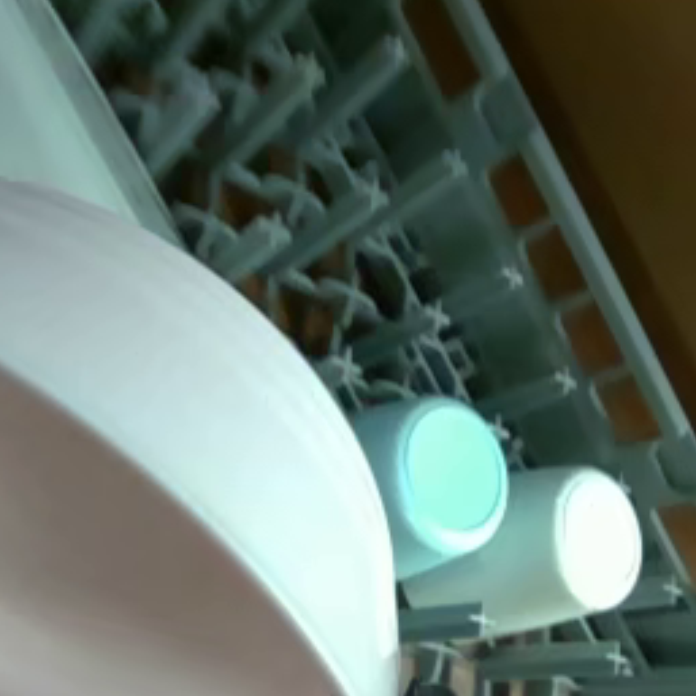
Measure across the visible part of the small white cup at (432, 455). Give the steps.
True span ≈ 5.5 cm
Endpoints: (416, 401), (461, 554)
Span in the image = √((461 − 416)² + (554 − 401)²) = 159 px
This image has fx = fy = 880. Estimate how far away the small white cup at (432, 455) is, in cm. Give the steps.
Depth = focal length × true span / span in the image = 880 × 5.5 / 159 = 30.4 cm
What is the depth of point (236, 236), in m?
0.390
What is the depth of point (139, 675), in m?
0.138
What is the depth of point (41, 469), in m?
0.125
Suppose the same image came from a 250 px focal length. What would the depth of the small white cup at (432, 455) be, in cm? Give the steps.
Depth = focal length × true span / span in the image = 250 × 5.5 / 159 = 8.6 cm
